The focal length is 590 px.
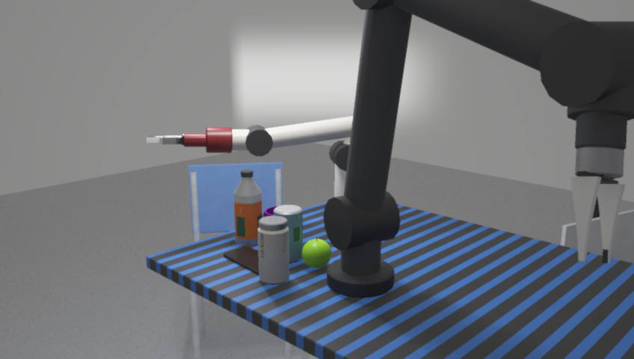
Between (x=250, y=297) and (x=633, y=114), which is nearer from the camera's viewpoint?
(x=633, y=114)

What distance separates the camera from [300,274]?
4.194ft

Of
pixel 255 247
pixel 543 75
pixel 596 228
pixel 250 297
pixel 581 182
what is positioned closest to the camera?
pixel 581 182

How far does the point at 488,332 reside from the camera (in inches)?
40.78

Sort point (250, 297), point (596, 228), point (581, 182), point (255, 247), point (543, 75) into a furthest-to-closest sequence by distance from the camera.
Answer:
point (596, 228) → point (255, 247) → point (250, 297) → point (543, 75) → point (581, 182)

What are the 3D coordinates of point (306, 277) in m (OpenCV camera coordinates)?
(-0.022, 0.212, 1.263)

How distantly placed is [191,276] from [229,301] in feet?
0.484

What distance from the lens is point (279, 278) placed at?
1.222 meters

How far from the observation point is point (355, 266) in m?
1.181

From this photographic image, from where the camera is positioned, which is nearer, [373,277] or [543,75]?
[543,75]

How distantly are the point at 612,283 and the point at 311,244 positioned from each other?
0.642 metres

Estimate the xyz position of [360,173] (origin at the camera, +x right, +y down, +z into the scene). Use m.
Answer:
(0.083, -0.012, 1.117)

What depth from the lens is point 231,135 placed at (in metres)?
1.535

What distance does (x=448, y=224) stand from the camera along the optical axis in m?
1.606

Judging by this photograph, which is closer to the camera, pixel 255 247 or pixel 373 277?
pixel 373 277

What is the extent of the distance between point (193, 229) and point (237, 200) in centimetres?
131.1

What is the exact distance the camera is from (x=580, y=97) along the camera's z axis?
2.402ft

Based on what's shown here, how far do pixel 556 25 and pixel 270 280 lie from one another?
738 millimetres

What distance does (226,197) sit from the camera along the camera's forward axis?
8.736 feet

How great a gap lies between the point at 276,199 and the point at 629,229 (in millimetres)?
1436

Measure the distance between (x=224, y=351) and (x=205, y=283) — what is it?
1579 mm

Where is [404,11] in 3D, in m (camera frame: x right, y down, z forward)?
(0.149, -0.287, 0.999)

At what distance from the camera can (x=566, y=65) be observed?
2.440ft
